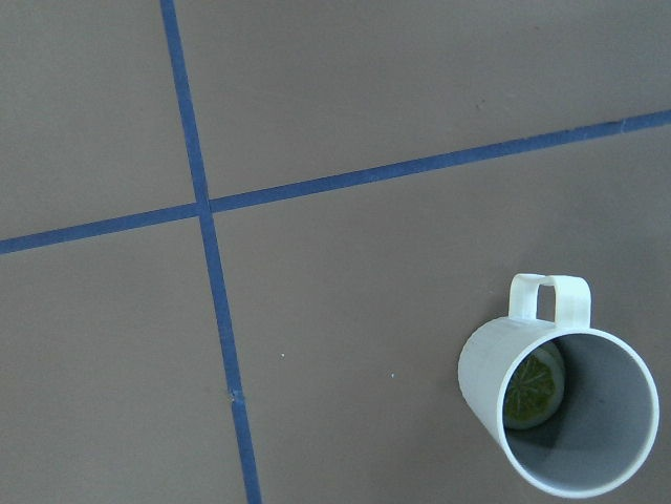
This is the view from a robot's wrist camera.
Q: How far away from the viewer does the cup at column 587, row 450 sit? Answer in cm.
A: approximately 27.9 centimeters
Q: How far away from the viewer does the spot at pixel column 143, row 255 sit? Answer in cm.
A: approximately 34.8 centimeters
Q: How far away from the viewer does the yellow-green lemon at column 533, row 383 sit? Answer in cm.
A: approximately 32.4 centimeters
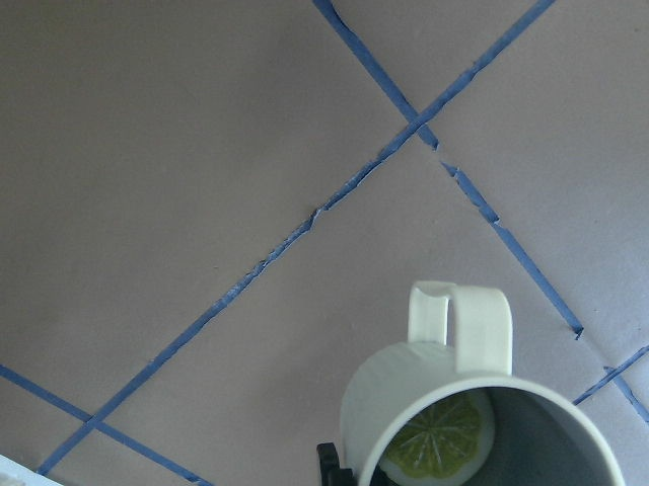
Q: How far away from the viewer does the spot at pixel column 547, row 267 sit? Answer in cm.
A: approximately 46.5 centimeters
Q: How far away from the viewer does the yellow-green slice at column 437, row 440 sit? Answer in cm.
A: approximately 21.7 centimeters
Q: How far away from the viewer does the spot at pixel column 490, row 59 sit? Answer in cm.
A: approximately 37.5 centimeters
